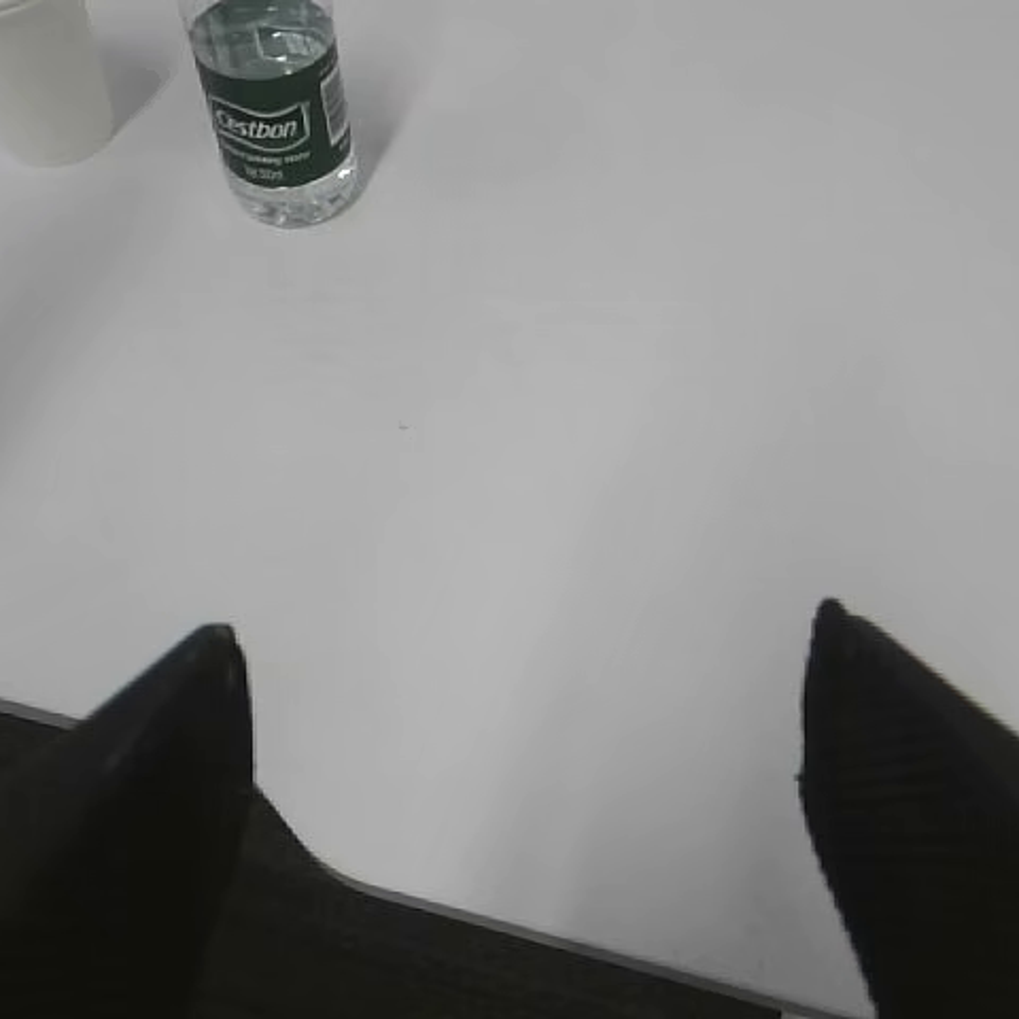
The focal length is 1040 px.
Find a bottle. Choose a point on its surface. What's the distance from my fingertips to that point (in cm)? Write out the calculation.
Where the fingertips would meet: at (529, 689), depth ≈ 12.1 cm
Bottle: at (274, 109), depth ≈ 42.1 cm
Forward = object depth − fingertip depth = 42.1 − 12.1 = 30.0 cm
Right of the fingertips ≈ -10.5 cm
Down from the fingertips ≈ -17.1 cm
Straight-line distance = √(forward² + right² + down²) = √(30.0² + (-10.5)² + (-17.1)²) = 36.1 cm
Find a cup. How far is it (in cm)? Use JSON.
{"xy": [37, 88], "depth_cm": 46.0}
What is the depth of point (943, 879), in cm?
8.7
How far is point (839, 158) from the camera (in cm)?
50.3
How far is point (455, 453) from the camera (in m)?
0.40
